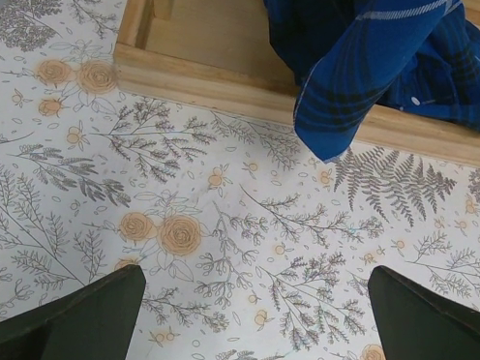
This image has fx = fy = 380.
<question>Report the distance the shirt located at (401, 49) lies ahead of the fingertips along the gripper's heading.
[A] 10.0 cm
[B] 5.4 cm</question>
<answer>A</answer>
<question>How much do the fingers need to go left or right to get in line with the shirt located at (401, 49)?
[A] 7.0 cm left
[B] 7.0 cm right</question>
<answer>B</answer>
